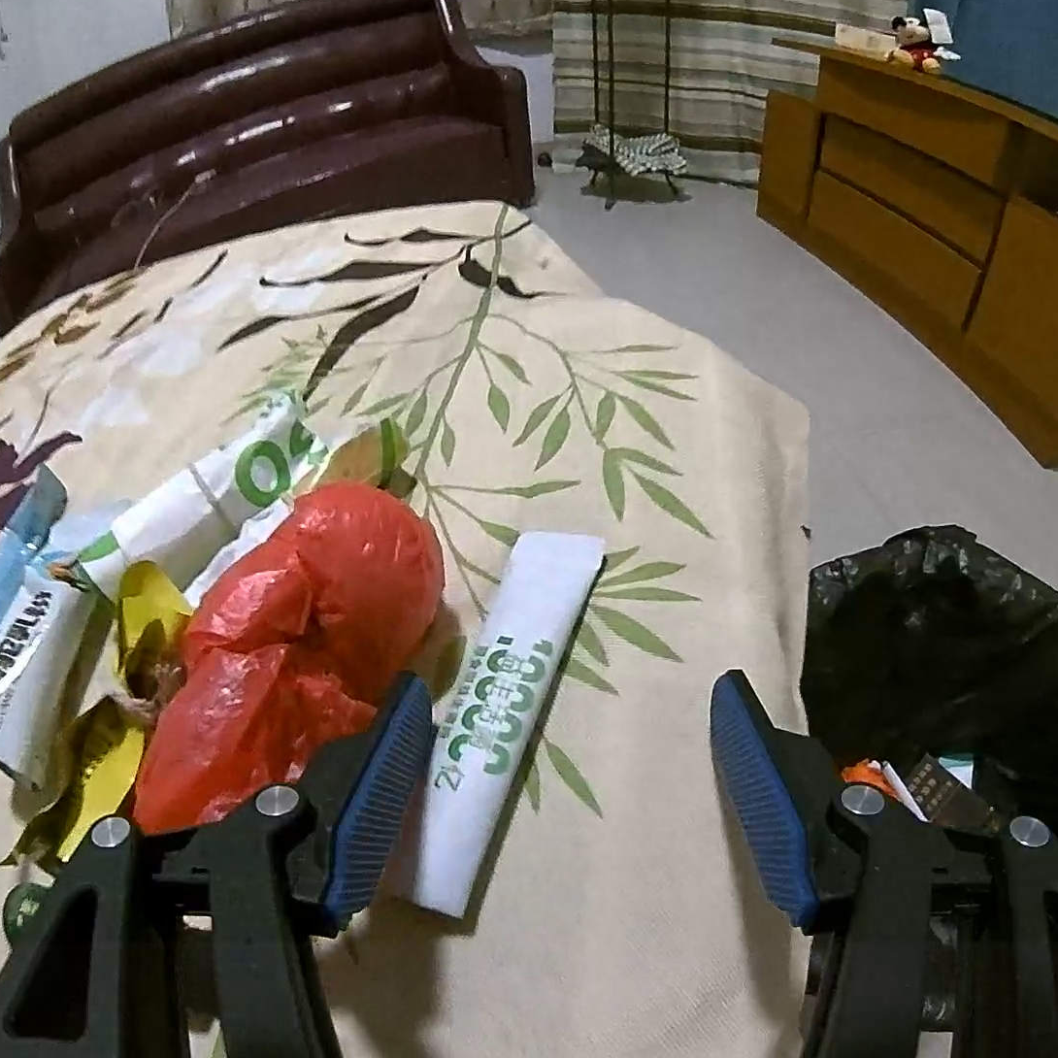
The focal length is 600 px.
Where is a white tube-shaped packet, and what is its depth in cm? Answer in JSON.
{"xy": [504, 681], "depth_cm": 12.1}
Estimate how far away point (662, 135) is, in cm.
181.8
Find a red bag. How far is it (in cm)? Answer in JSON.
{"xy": [310, 625], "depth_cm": 10.8}
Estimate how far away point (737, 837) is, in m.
0.109
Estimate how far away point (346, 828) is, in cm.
7.1
